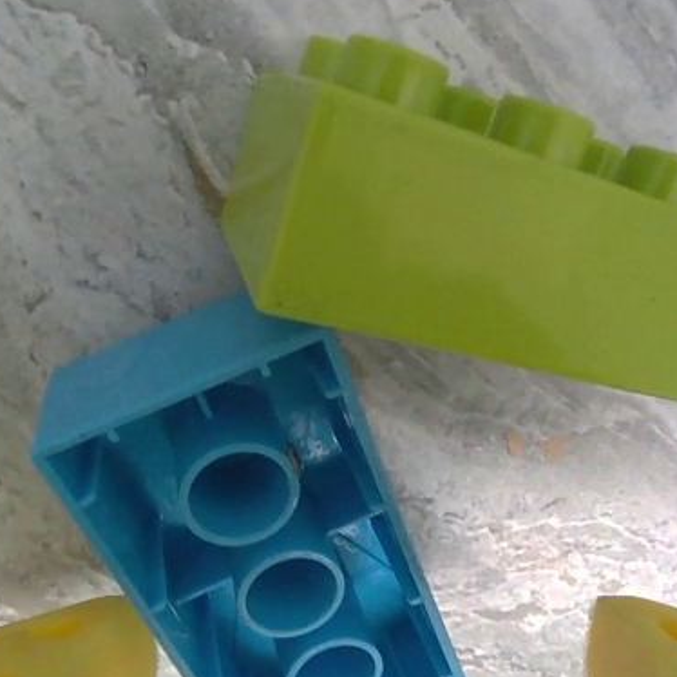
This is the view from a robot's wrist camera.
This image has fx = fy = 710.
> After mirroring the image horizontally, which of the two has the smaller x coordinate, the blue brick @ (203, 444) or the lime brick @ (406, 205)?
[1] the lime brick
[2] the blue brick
[1]
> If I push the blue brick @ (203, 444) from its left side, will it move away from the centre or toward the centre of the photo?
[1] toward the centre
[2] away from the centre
[1]
